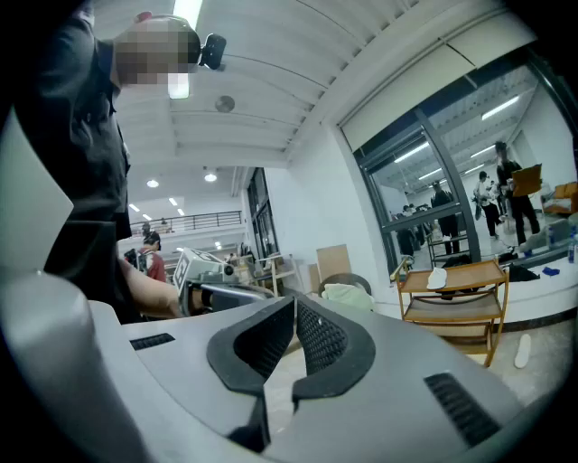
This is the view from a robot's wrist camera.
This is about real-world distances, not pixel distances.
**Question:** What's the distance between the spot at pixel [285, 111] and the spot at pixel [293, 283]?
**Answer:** 9.5 ft

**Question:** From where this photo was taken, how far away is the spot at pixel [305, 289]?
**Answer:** 7.3 ft

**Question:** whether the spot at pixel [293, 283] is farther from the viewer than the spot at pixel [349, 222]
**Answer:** Yes

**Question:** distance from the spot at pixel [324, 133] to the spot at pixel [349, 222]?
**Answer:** 4.1 ft

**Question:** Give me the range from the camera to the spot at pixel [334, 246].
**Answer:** 5.7 ft

